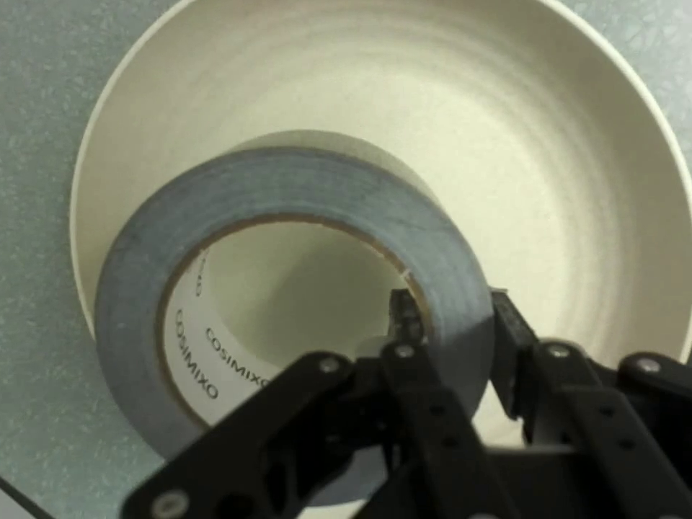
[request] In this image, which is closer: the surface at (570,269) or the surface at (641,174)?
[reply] Of the surface at (641,174) and the surface at (570,269), the one nearer the lens is the surface at (641,174).
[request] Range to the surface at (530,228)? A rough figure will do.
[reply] The surface at (530,228) is at a depth of 9 in.
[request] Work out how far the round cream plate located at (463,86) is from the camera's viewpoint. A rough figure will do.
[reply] The round cream plate located at (463,86) appears at a camera distance of 8 in.
